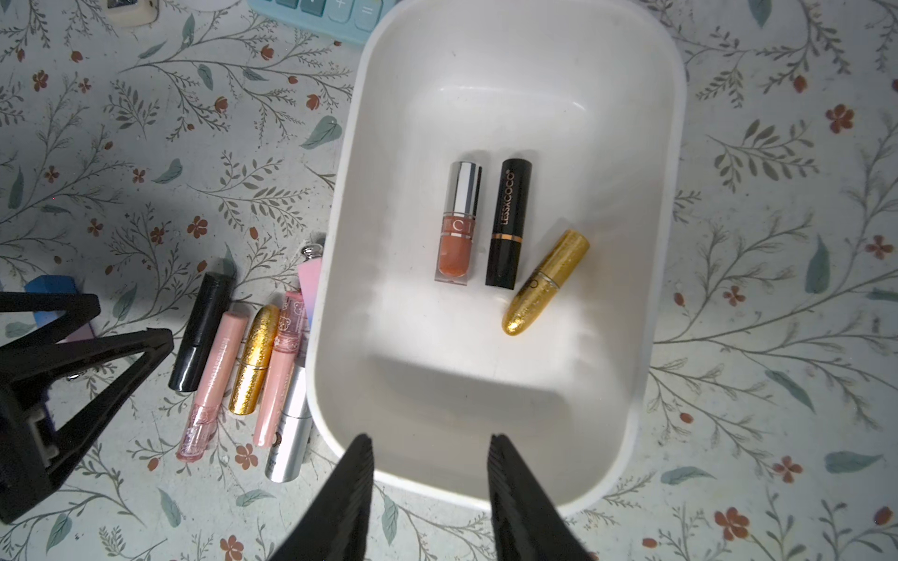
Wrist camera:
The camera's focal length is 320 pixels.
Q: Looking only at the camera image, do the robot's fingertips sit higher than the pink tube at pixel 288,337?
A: No.
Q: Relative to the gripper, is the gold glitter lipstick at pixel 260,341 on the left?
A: yes
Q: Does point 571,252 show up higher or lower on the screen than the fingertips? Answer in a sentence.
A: Point 571,252 is higher in the image.
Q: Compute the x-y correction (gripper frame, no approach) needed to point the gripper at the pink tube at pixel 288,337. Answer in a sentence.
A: Move the gripper 10.8 cm left and 5.2 cm down.
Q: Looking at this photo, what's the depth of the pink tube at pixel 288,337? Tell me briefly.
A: Depth: 22.8 cm.
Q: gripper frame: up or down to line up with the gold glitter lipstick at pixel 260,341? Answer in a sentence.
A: It's down in the gripper's frame.
